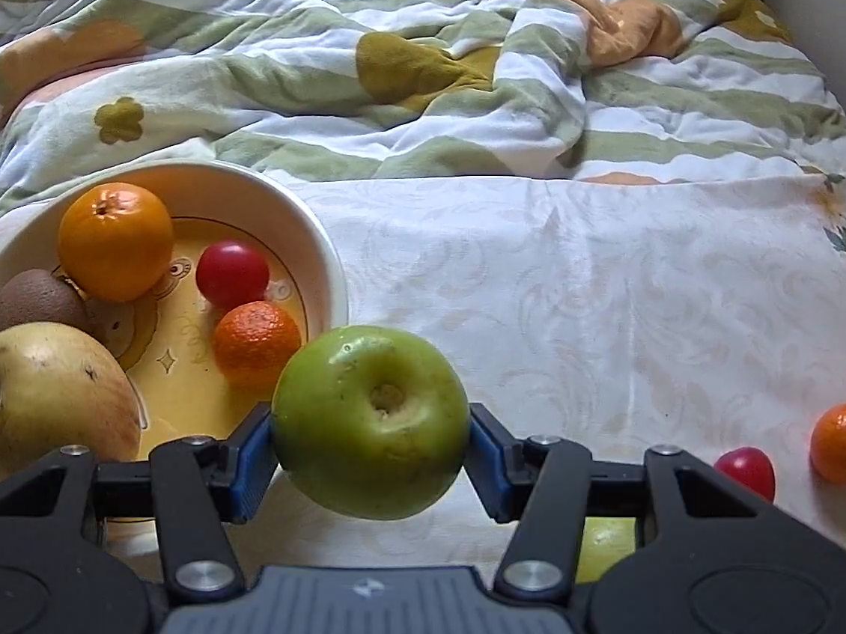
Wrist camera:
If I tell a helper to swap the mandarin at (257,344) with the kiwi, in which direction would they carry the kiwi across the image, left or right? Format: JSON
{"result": "right"}
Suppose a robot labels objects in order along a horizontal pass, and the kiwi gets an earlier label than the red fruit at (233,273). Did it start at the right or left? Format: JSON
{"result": "left"}
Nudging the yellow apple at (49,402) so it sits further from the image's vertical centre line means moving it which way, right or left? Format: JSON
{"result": "left"}
